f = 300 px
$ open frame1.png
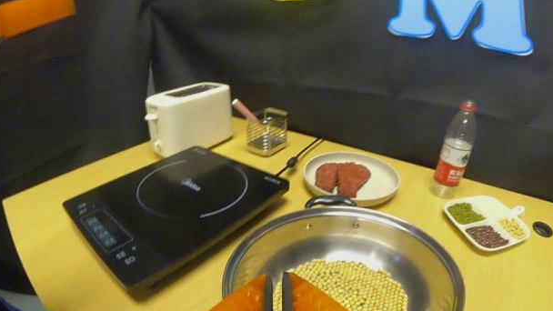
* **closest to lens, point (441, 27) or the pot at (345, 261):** The pot at (345, 261).
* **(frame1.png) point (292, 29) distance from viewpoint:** 0.740 m.
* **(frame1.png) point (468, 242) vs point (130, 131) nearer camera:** Point (468, 242).
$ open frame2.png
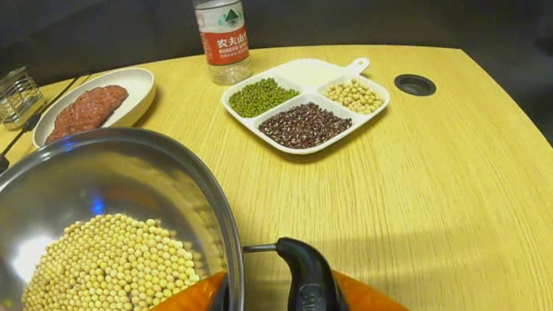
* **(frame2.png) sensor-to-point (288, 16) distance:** 0.420 m.
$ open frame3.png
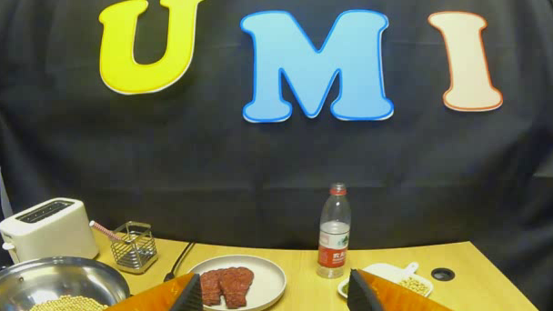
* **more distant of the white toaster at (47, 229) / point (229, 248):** Point (229, 248).
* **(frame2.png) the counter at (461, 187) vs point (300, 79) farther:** Point (300, 79).
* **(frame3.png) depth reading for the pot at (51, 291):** 0.329 m.
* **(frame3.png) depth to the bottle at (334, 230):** 0.536 m.
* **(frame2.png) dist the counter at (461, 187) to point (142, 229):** 0.269 m.
